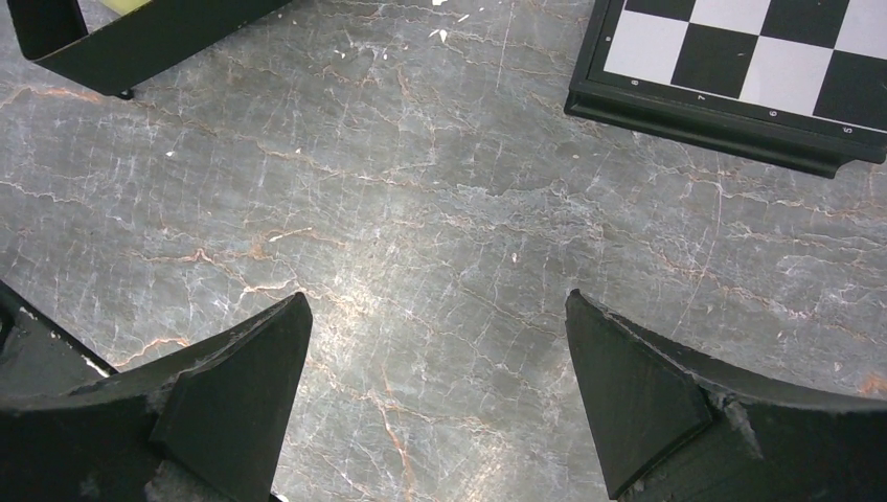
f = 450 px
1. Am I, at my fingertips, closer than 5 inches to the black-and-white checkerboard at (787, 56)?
Nope.
